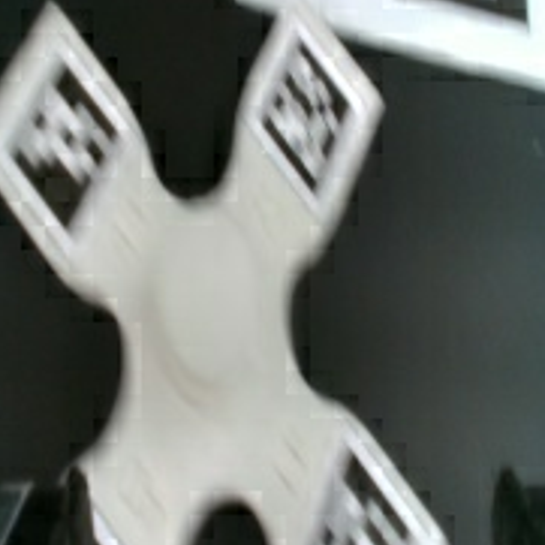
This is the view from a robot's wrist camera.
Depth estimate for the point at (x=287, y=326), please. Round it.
Approx. 13 cm.
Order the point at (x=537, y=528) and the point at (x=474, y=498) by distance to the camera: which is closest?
The point at (x=537, y=528).
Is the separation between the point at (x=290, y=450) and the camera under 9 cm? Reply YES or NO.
NO.
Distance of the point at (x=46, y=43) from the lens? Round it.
Approx. 13 cm.
